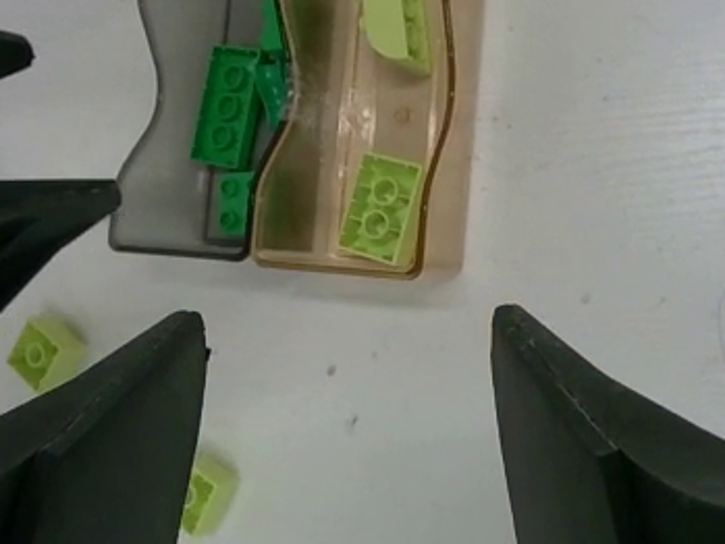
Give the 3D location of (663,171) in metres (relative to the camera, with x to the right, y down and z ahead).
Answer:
(0.130, -0.044, 0.350)

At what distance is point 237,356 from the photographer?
436mm

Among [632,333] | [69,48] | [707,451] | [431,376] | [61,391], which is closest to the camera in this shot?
[707,451]

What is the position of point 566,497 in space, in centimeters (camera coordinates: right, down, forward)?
(2.3, 2.5, 9.3)

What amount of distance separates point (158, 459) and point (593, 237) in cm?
27.9

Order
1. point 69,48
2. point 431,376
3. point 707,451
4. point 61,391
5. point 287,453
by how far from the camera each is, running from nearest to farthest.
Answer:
point 707,451, point 61,391, point 431,376, point 287,453, point 69,48

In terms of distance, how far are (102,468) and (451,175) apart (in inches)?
12.22

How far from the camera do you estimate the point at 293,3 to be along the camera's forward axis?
0.37 metres

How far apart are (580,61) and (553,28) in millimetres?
21

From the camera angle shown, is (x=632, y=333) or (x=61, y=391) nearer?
(x=61, y=391)

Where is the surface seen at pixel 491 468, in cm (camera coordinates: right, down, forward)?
(5.9, 8.9, 37.7)

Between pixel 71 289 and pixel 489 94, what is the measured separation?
10.61 inches

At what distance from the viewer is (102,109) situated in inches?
19.01

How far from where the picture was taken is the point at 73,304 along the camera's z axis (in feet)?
1.59

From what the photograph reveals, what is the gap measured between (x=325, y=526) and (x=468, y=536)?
0.07 meters

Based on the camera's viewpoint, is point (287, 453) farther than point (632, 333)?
Yes

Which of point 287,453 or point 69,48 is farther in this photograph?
point 69,48

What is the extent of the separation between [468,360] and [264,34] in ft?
0.60

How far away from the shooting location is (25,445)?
88 mm

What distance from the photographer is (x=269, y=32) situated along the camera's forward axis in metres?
0.40

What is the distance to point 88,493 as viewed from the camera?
9.2 centimetres

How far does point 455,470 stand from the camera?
384mm

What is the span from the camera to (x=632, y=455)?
0.08 metres
